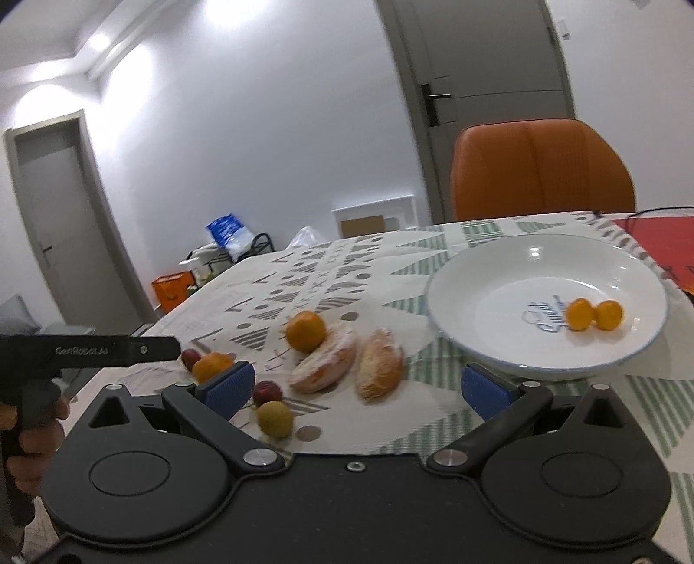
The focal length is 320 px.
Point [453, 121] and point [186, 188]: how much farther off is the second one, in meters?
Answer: 0.56 meters
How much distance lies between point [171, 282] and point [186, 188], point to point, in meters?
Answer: 0.76 meters
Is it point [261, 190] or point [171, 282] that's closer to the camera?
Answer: point [261, 190]
